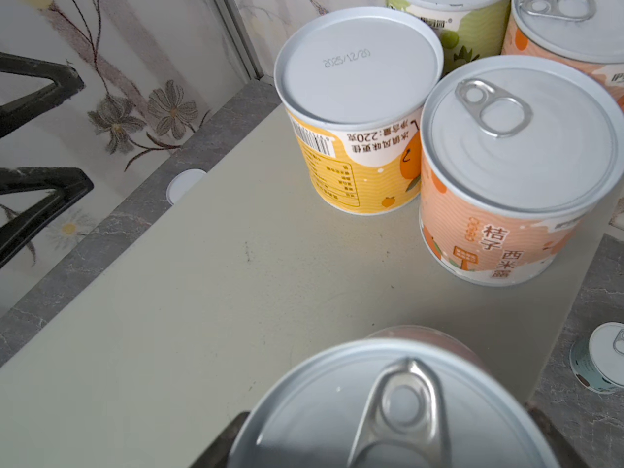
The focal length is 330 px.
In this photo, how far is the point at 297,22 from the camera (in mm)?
674

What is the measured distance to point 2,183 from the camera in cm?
21.0

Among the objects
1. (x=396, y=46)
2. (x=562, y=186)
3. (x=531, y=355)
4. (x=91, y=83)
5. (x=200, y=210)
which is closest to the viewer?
(x=562, y=186)

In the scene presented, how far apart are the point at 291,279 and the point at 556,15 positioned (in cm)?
17.4

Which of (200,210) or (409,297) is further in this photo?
(200,210)

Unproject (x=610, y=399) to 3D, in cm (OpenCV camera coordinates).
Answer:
(39.5, 20.8, 36.3)

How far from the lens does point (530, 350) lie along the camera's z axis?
0.424 ft

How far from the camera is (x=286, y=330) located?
0.166m

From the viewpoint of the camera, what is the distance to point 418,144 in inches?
5.83

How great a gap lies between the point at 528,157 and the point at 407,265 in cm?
7.6

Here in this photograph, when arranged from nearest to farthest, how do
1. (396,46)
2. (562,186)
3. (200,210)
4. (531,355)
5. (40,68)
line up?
(562,186) < (531,355) < (396,46) < (200,210) < (40,68)

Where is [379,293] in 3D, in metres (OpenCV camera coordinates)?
(0.034, 0.028, 0.162)

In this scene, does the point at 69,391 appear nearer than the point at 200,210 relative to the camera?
Yes

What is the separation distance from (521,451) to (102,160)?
819mm

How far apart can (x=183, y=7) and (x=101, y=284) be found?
68.3cm

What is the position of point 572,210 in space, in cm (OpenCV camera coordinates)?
(8.3, -0.7, 9.2)

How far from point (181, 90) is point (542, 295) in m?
0.811

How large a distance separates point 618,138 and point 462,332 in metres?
0.095

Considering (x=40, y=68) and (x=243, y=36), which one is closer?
(x=40, y=68)

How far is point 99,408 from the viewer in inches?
6.78

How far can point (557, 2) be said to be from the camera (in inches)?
5.49

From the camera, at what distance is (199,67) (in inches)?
31.23

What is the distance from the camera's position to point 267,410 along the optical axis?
0.086m
